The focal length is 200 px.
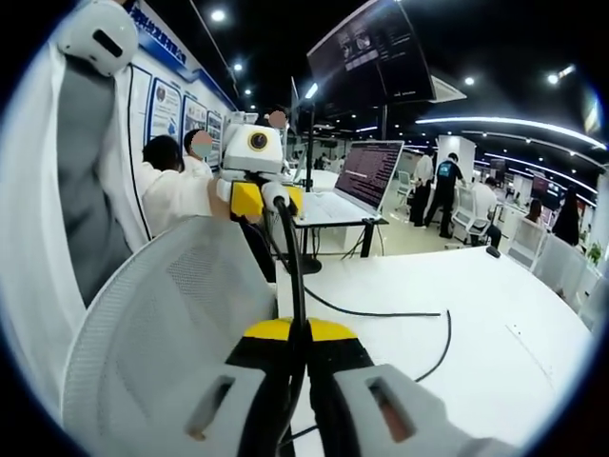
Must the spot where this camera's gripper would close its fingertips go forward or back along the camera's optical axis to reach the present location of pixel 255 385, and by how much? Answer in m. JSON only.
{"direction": "back", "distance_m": 0.075}

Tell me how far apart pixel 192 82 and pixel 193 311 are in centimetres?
319.6

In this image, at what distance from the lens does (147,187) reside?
265 millimetres

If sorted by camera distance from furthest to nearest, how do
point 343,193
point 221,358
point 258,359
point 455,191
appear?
point 455,191 > point 343,193 > point 221,358 > point 258,359

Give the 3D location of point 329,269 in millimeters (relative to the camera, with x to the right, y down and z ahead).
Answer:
(75, 117, 578)

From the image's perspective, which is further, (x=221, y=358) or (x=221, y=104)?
(x=221, y=104)

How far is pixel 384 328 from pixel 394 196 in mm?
5029

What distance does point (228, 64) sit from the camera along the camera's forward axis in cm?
260.7

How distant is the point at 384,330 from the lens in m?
0.356

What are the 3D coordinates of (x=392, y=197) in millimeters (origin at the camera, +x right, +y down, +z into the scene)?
(2279, -836, 4796)

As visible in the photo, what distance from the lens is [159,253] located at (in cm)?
19.0

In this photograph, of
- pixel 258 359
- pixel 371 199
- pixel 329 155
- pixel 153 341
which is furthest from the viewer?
pixel 329 155

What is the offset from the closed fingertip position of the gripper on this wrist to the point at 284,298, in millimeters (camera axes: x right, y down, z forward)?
(-51, 97, 322)

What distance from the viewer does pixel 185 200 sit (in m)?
0.279

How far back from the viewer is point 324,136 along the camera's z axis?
465.0 centimetres

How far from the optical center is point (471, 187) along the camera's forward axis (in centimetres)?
209.7

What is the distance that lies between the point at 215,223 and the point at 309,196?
1.681ft

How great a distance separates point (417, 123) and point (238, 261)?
6.236m

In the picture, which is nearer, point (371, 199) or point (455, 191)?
point (371, 199)

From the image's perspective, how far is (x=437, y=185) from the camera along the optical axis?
9.774 feet

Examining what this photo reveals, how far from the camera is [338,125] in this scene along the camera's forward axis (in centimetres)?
442.0

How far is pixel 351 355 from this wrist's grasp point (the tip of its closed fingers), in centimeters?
5.6

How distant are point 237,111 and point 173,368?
17.350ft

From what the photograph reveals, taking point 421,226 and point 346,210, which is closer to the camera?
point 346,210

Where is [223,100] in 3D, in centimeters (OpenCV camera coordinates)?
(-181.1, -289.4, 355.0)

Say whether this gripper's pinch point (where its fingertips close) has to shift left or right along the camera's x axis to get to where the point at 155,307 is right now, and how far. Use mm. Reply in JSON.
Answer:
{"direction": "left", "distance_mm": 160}

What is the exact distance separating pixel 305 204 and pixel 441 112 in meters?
5.223
